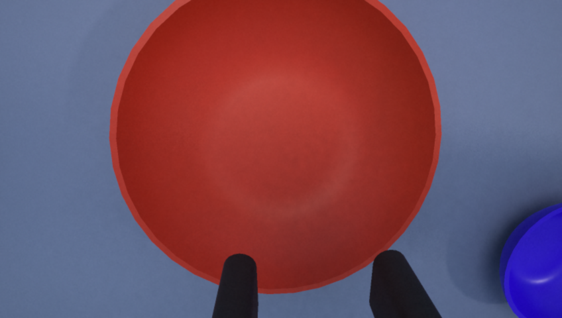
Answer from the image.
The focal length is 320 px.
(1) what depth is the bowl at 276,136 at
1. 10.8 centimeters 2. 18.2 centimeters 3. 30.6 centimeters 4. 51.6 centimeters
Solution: 2
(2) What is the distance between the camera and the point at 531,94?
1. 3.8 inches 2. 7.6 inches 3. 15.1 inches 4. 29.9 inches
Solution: 2
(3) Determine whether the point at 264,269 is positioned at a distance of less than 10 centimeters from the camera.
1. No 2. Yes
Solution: 1
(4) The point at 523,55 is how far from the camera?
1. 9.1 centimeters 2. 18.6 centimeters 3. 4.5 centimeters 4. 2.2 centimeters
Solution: 2
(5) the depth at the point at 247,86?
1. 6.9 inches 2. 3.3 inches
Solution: 1
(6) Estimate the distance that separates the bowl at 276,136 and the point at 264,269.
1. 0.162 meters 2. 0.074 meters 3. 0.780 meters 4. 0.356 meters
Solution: 2
